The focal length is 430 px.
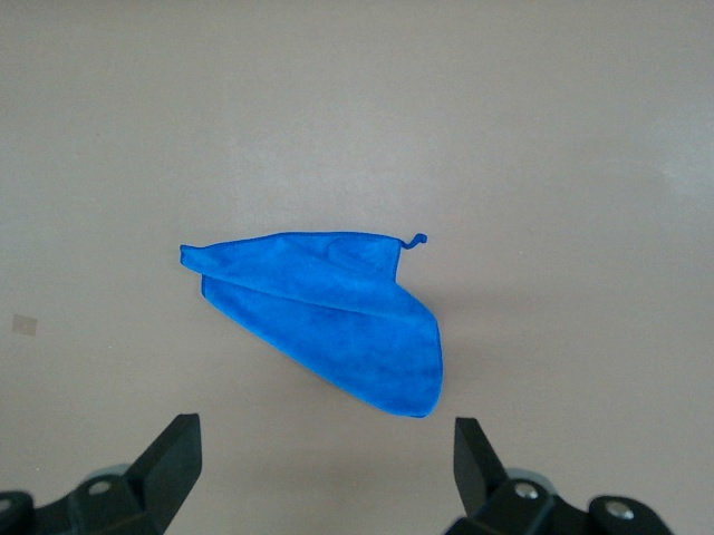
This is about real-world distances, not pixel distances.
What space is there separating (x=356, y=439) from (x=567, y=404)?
0.915ft

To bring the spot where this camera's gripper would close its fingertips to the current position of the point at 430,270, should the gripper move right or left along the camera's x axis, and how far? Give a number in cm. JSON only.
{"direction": "right", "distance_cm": 10.0}

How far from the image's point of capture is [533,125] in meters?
0.534

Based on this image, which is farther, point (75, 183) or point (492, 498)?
point (75, 183)

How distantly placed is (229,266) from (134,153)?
0.184m

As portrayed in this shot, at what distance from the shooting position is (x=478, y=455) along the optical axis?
121 millimetres

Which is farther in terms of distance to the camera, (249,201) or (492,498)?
(249,201)

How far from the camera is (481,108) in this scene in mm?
532

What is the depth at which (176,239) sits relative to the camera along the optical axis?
543 millimetres

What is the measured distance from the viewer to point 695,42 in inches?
20.80

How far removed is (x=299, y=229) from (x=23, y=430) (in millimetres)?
447

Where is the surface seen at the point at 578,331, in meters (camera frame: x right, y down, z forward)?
(0.282, 0.080, 0.553)

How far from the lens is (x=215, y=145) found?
53.4 centimetres

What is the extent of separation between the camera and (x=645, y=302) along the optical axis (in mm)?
551

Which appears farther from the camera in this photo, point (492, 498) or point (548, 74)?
point (548, 74)

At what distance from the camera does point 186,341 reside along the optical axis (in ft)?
1.812

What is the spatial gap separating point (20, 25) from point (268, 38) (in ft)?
0.984

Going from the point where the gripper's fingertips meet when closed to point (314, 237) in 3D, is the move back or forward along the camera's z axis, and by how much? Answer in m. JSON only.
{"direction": "forward", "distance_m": 0.376}

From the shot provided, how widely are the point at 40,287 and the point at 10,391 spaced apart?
0.473 feet

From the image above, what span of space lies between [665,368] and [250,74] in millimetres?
649

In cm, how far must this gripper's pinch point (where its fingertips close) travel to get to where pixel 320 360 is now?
39.2

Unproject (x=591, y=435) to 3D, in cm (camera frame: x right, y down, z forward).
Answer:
(30.5, 21.8, 56.2)

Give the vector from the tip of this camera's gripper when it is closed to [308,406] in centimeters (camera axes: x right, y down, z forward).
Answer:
(-5.6, 11.8, 39.6)

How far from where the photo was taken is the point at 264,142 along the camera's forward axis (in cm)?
53.4

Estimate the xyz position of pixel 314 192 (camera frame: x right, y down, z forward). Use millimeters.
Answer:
(-57, -96, 540)
